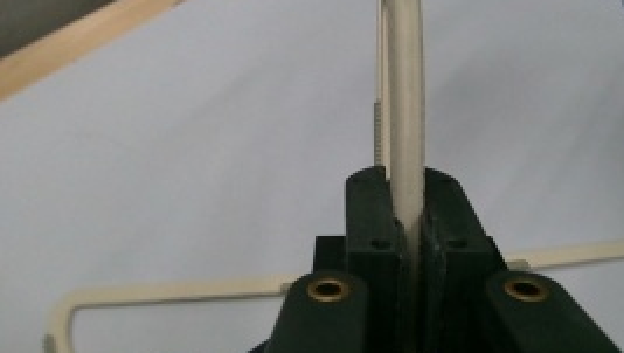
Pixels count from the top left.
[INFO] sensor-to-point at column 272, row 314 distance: 0.30m
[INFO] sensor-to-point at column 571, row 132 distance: 0.37m
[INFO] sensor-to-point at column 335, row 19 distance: 0.50m
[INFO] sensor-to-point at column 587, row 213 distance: 0.32m
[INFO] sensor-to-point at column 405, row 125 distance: 0.09m
